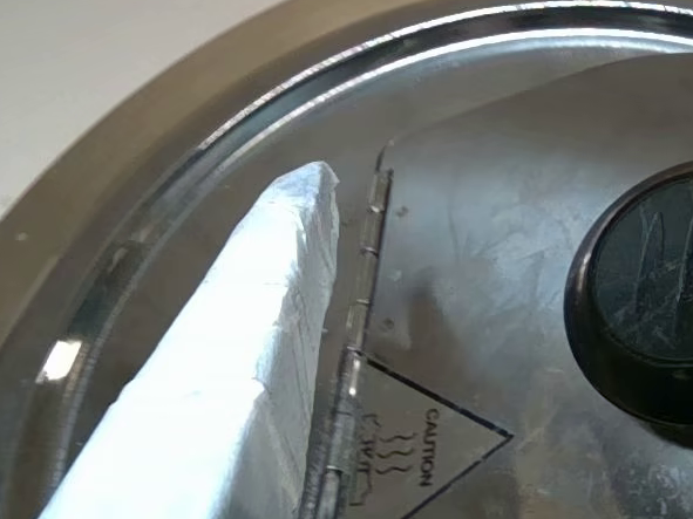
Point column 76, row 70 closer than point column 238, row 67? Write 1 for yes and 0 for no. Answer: 0
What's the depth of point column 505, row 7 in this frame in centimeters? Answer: 17.9 cm, roughly.
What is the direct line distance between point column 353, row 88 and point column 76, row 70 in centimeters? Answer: Roughly 9.9 cm.
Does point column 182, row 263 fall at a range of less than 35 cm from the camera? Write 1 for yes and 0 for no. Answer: 1
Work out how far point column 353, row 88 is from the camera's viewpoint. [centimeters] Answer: Point column 353, row 88 sits about 18.2 cm away.
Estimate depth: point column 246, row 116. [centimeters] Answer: Somewhere near 18.1 cm.
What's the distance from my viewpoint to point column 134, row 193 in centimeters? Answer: Roughly 17.7 cm from the viewpoint.
